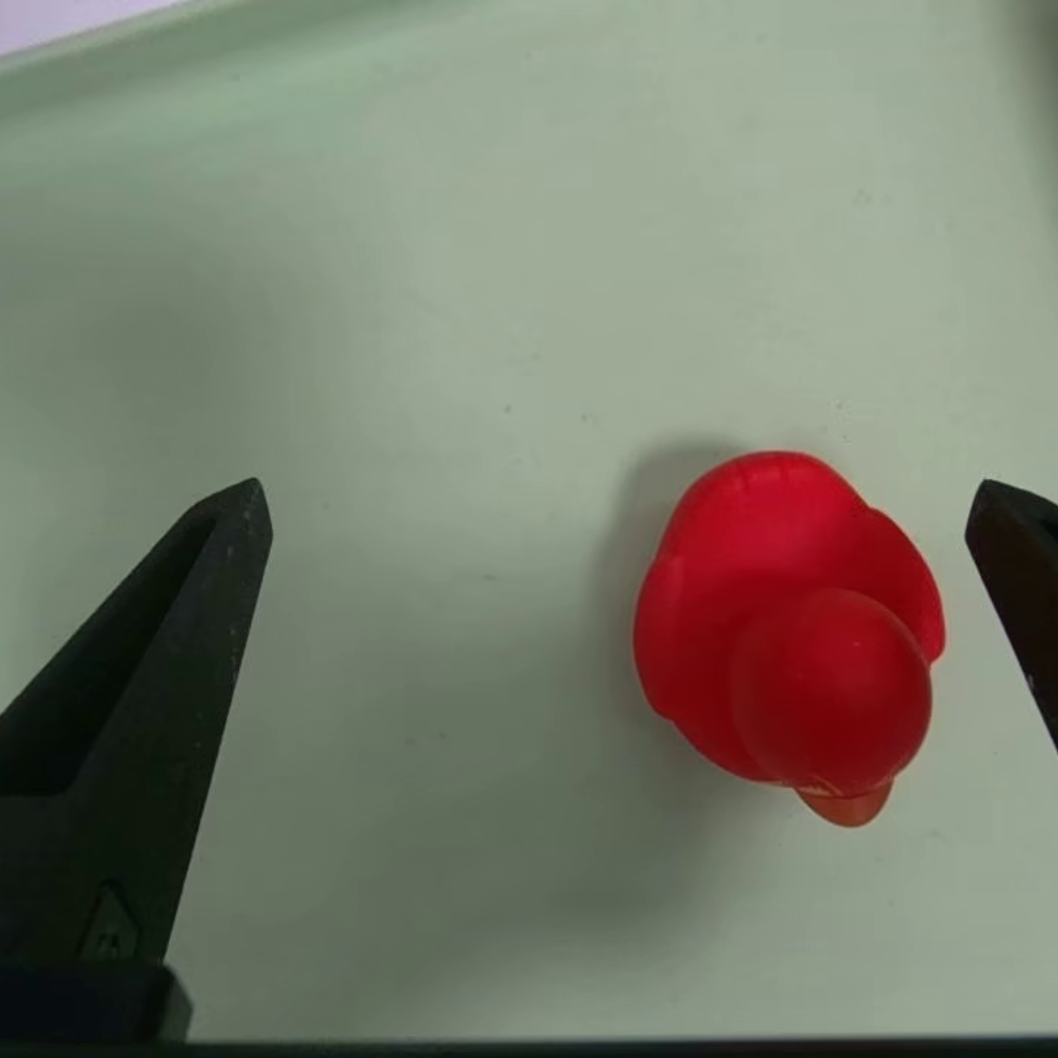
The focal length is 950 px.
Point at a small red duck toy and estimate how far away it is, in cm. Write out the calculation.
Position in the image: (788, 631)
Edges: (656, 557), (931, 694)
Size in the image = √((931 − 656)² + (694 − 557)²) = 307 px
Actual size ≈ 4.3 cm
Depth = focal length × actual size / size in the image = 950 × 4.3 / 307 = 13.3 cm
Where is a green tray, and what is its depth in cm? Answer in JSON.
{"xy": [46, 294], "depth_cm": 17.2}
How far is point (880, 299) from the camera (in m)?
0.166
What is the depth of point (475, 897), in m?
0.160
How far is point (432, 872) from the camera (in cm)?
16.1
